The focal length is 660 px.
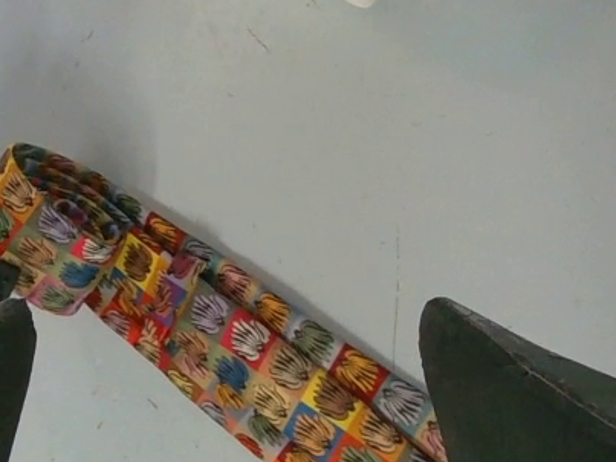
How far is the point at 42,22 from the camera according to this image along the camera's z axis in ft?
1.102

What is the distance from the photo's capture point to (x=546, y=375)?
0.101 m

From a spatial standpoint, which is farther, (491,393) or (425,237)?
(425,237)

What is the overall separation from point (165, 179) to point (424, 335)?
0.195 metres

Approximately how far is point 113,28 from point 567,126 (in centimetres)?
21.2

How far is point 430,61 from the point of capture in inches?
10.57

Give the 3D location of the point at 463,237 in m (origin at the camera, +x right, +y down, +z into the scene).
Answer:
(0.060, 0.003, 0.268)

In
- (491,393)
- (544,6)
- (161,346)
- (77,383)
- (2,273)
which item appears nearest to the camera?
(491,393)

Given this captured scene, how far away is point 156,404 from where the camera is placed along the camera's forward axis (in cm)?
32.2

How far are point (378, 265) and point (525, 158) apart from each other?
70 millimetres

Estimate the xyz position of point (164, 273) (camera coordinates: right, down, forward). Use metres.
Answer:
(-0.068, 0.020, 0.305)

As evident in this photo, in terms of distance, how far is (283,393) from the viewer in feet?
0.947

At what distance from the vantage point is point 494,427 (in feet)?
0.367

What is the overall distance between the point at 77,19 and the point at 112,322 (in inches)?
6.16

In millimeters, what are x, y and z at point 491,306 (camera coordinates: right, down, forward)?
(70, 29, 266)

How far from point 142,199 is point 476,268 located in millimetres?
159

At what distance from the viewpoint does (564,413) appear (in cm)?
9.0

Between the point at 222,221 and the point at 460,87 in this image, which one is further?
the point at 222,221

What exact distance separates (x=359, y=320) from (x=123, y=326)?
0.388ft

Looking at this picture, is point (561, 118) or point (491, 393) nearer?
point (491, 393)

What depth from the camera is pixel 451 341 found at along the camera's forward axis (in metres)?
0.133

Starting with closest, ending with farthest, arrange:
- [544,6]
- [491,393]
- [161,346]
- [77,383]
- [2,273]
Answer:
[491,393], [544,6], [2,273], [161,346], [77,383]

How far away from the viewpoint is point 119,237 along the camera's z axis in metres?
0.300
